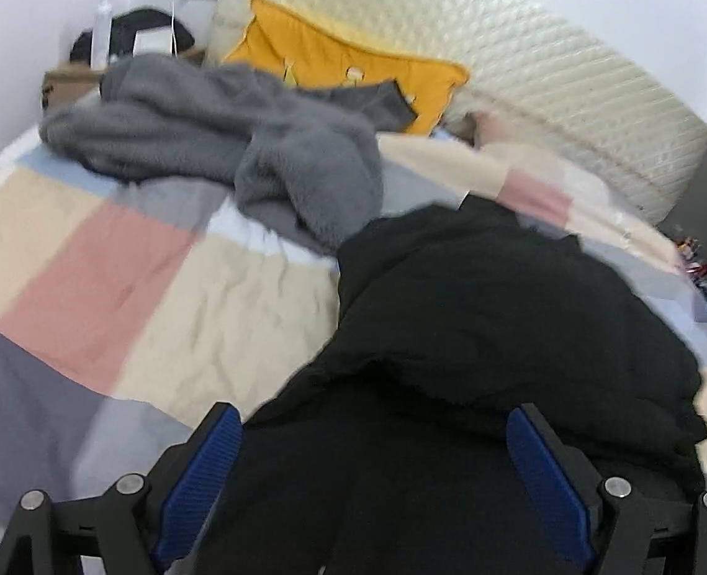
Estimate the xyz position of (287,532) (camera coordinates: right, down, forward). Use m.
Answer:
(-0.040, 0.142, 0.188)

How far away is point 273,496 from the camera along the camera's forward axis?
0.671 feet

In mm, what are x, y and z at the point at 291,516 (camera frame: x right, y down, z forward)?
(-39, 136, 197)

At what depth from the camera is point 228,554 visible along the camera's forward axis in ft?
0.547

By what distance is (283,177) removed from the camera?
0.438 meters

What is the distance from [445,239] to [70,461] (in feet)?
1.142

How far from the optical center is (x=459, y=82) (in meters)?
0.892

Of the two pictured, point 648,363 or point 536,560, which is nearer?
point 536,560

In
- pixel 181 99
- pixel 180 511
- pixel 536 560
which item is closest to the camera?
pixel 180 511

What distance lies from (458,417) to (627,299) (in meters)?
0.203

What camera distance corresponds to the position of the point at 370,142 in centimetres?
57.1

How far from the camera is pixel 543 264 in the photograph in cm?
28.3

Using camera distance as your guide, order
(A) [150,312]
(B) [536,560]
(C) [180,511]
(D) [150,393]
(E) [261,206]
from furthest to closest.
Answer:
(E) [261,206] → (A) [150,312] → (D) [150,393] → (B) [536,560] → (C) [180,511]

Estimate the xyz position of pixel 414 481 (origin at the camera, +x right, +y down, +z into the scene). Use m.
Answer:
(0.042, 0.134, 0.238)

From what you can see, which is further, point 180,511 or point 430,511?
point 430,511

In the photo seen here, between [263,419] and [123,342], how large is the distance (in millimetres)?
157

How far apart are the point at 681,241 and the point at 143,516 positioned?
5.753ft

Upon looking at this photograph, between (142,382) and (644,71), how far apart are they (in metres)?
1.436

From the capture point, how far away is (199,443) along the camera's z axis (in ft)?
0.287

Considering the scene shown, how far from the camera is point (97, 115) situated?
0.451 meters

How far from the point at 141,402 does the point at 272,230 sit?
0.272m

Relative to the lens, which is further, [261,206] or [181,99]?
[181,99]

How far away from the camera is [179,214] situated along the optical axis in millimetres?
439
